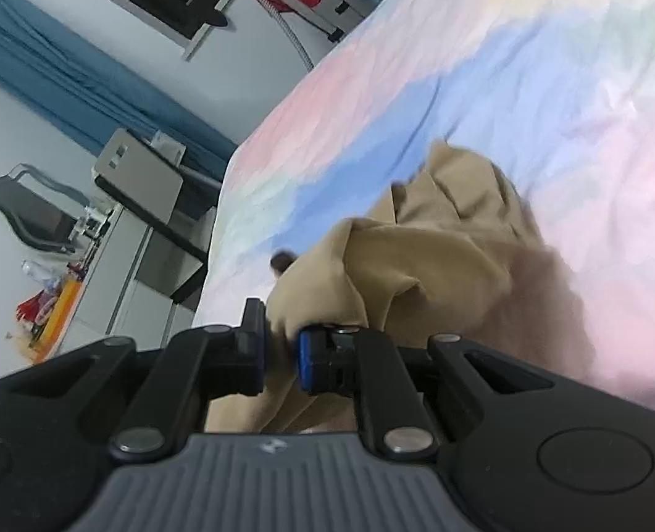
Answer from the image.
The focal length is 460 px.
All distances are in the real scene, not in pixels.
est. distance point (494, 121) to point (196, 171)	1.89 metres.
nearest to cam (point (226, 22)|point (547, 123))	Point (547, 123).
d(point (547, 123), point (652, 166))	0.11 metres.
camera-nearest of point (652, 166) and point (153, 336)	Point (652, 166).
